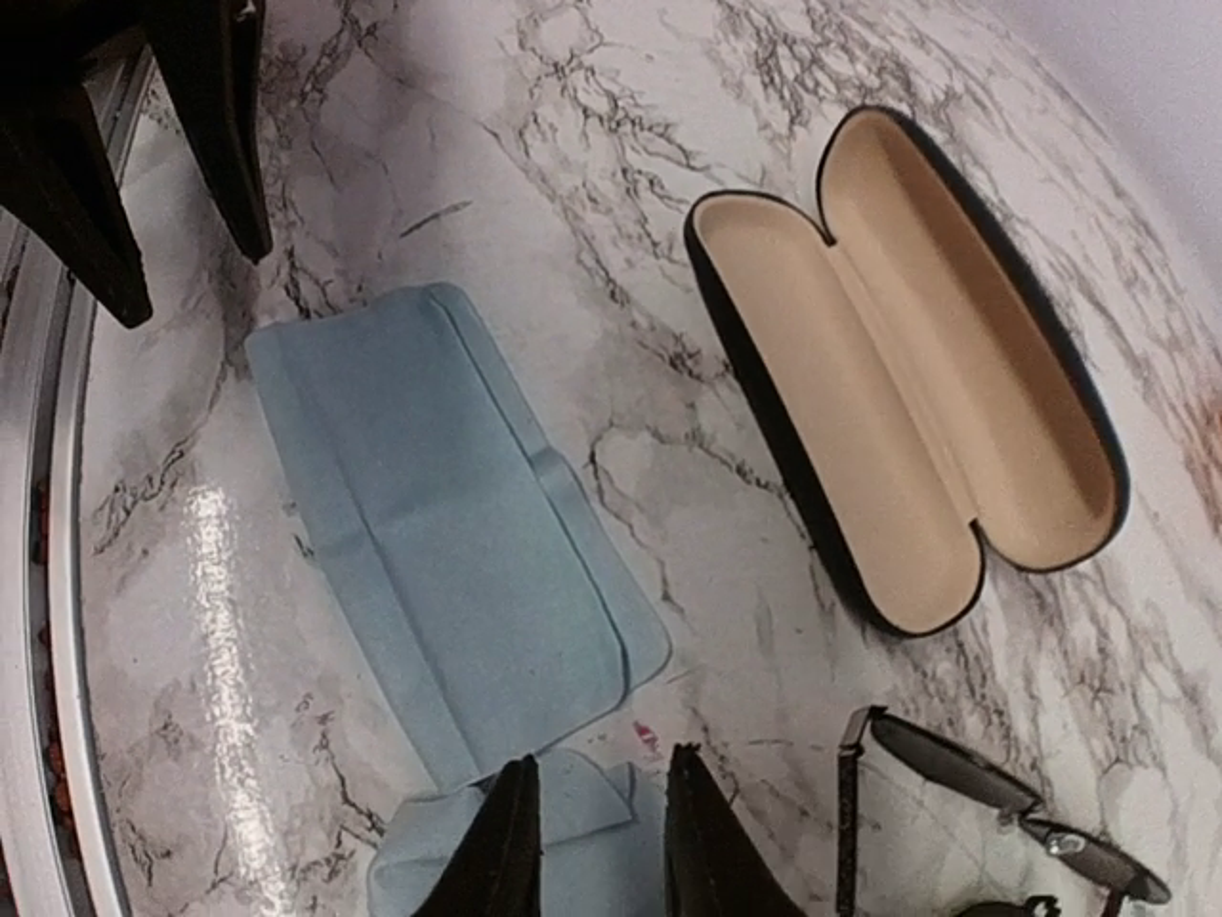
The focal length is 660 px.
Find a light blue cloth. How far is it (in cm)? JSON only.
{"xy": [503, 621], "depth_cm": 16.4}
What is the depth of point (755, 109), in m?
0.279
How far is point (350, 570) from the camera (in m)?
0.157
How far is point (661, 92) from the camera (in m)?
0.269
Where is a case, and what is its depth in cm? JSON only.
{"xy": [927, 405], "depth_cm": 19.9}
